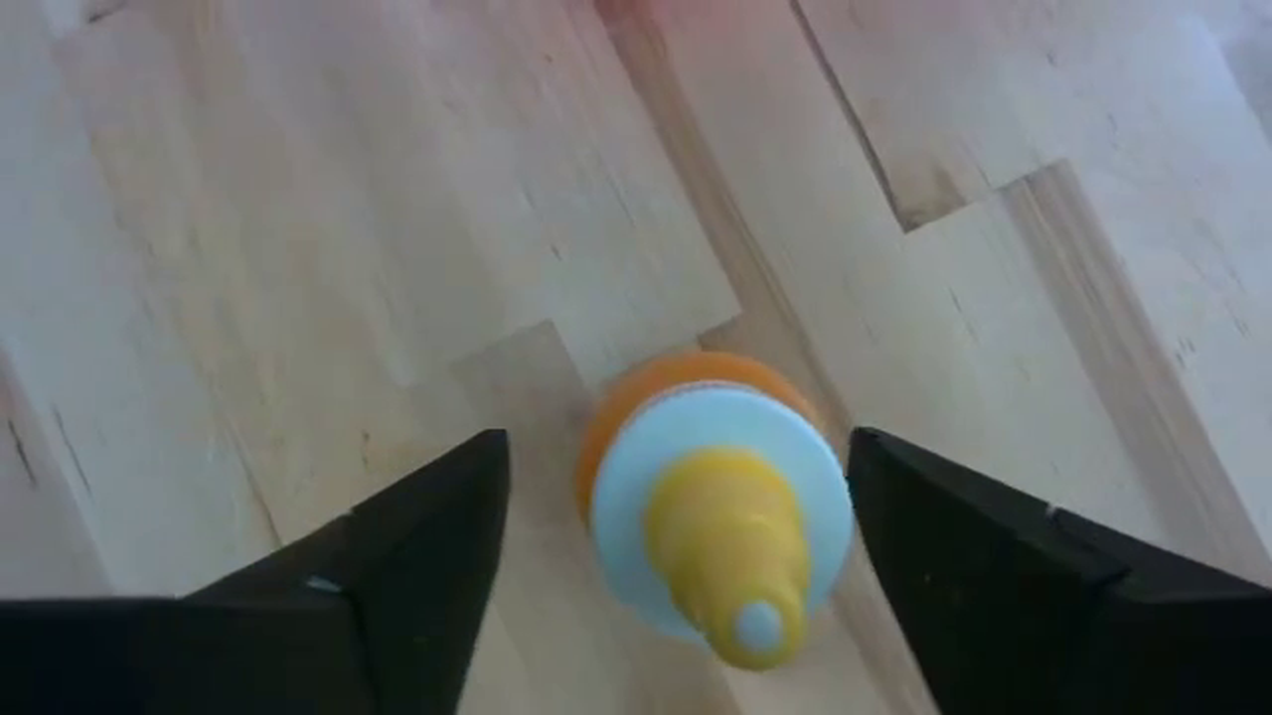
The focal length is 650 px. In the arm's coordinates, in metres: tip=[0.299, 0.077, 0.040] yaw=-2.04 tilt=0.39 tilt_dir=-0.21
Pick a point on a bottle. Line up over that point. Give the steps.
Bottle: at (708, 477)
Spot straight below the gripper: (694, 466)
Gap right in the image: about 0.001 m
Gap up in the image: about 0.006 m
Image right, in the arm's axes = (cos(yaw), sin(yaw)) = (cos(-2.04), sin(-2.04)) = (-0.452, -0.892)
Image up, in the arm's axes = (-sin(yaw), cos(yaw)) = (0.892, -0.452)
Move = gap right * image right + gap up * image up = 0.001 * (-0.452, -0.892) + 0.006 * (0.892, -0.452) = (0.005, -0.004) m
Goal = tip + move = (0.299, 0.077) + (0.005, -0.004) = (0.304, 0.073) m
Length of the move = sqrt(0.005^2 + (-0.004)^2) = 0.006 m
Lined up before moving (within 0.02 m)? 0.006 < 0.02, so yes
